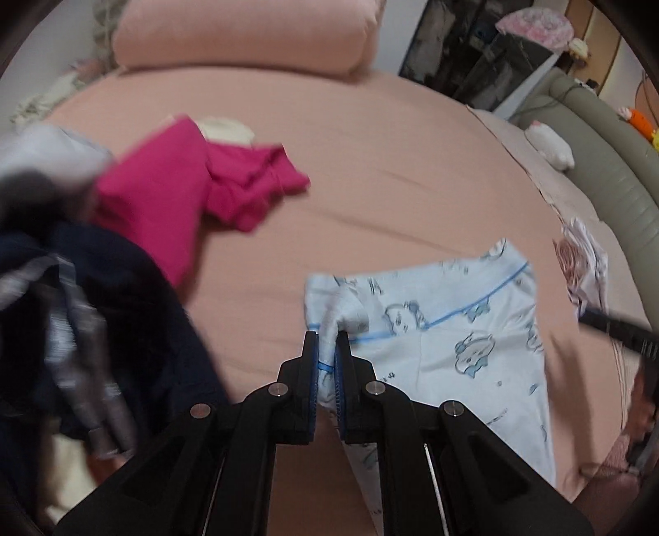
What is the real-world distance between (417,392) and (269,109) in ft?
1.304

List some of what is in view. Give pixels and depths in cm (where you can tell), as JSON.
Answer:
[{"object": "light blue printed garment", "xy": [453, 330], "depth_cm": 16.6}, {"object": "grey-green bed surround", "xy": [609, 164]}, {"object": "magenta garment", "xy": [185, 190], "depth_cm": 13.9}, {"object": "pink bolster pillow", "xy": [246, 32]}, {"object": "pink bed sheet", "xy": [350, 164], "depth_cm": 27.4}]

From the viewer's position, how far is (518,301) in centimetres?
19.1

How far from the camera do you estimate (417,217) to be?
0.249m

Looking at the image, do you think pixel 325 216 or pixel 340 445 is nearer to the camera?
pixel 340 445

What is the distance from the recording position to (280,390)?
2.98 inches

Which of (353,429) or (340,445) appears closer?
(353,429)

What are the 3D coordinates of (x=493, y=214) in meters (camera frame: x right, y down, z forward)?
(0.254, -0.090, 0.313)

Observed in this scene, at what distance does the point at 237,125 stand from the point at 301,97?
174 mm

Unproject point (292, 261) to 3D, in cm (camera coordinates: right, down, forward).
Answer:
(-2.3, -0.9, 18.2)

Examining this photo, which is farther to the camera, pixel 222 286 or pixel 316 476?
pixel 222 286

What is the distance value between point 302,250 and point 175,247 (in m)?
0.093

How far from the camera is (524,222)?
34.2 centimetres

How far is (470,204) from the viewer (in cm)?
30.3

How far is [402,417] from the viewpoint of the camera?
0.063 meters

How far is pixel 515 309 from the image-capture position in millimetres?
187

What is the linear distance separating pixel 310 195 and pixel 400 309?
5.14 inches

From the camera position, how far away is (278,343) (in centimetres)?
14.8
